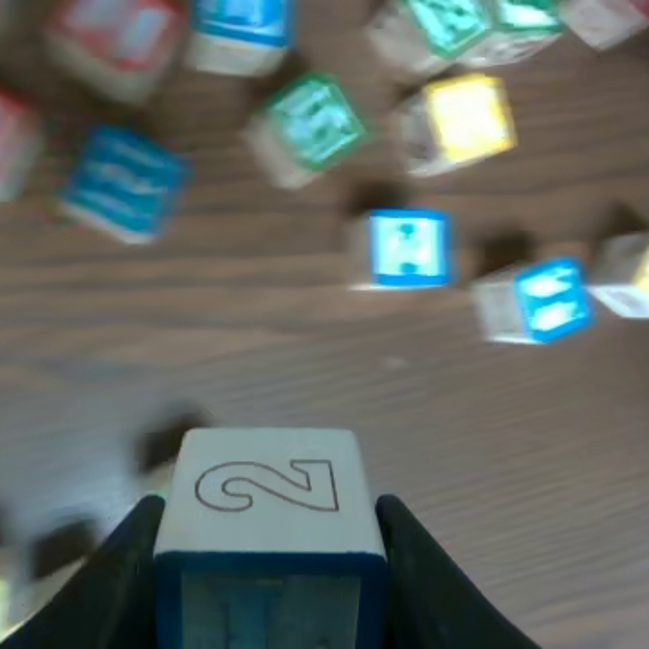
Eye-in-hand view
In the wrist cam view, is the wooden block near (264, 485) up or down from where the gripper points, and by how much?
up: 0.013 metres
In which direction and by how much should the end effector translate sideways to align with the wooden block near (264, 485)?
right: 0.002 metres
